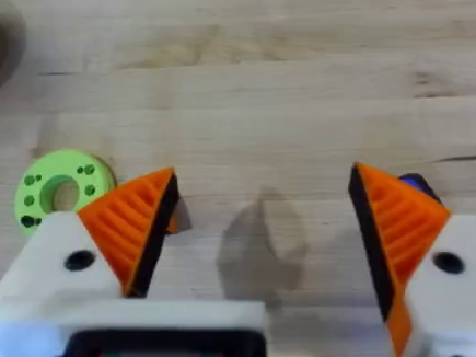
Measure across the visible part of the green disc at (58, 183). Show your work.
True span ≈ 8.8 cm
Opposite edges: (14, 206), (101, 162)
Span in pixels = sqrt((101 - 14)^2 + (206 - 162)^2) = 97 px
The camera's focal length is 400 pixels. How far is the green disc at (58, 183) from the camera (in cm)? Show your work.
Distance = focal length * true span / span in pixels = 400 * 8.8 / 97 = 36.3 cm
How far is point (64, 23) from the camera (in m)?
0.43
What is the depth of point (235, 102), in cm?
38.7
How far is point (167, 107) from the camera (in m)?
0.39
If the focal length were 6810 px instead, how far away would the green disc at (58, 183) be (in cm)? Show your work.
Distance = focal length * true span / span in pixels = 6810 * 8.8 / 97 = 617.8 cm
